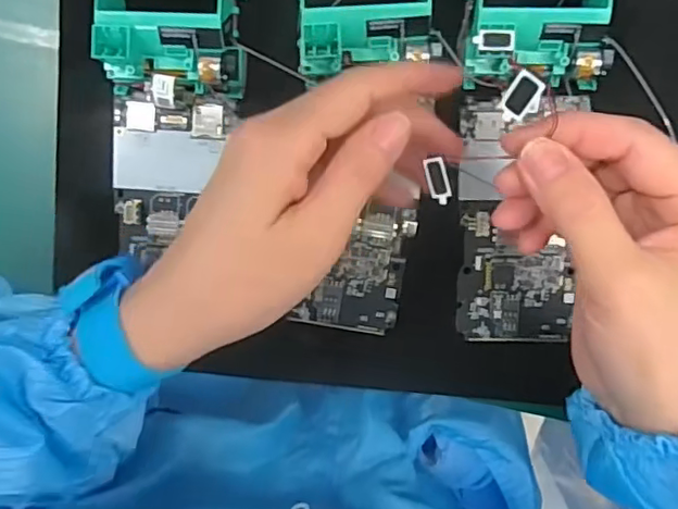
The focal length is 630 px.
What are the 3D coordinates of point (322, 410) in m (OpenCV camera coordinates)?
(-0.011, 0.105, 0.420)

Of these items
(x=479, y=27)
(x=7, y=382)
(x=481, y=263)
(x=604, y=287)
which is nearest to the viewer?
(x=604, y=287)

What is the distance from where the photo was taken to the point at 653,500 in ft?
0.795

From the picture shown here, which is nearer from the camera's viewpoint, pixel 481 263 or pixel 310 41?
pixel 310 41

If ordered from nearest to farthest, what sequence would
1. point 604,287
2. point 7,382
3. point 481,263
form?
1. point 604,287
2. point 7,382
3. point 481,263

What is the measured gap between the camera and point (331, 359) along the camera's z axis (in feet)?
1.194

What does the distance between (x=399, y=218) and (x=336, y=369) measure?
0.096 meters

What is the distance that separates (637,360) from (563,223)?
56mm

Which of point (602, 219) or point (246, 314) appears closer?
point (602, 219)

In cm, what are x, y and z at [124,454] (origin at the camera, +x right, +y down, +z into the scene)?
(-10.2, 9.4, 29.6)

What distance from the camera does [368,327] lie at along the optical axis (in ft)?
1.160

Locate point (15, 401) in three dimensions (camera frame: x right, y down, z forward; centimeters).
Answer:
(-12.6, 5.7, 24.4)

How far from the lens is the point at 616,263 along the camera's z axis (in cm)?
21.6

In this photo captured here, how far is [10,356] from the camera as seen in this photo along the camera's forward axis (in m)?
0.236

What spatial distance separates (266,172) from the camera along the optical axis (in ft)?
0.741

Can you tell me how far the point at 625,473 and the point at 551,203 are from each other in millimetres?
115

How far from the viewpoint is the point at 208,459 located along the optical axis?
1.159ft

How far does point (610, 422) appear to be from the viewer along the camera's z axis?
0.257m

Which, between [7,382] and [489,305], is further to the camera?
[489,305]

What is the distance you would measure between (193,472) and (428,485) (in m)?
0.167

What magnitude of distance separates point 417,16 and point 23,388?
0.770 ft

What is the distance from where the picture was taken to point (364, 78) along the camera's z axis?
23.8cm

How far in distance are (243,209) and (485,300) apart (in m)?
0.173
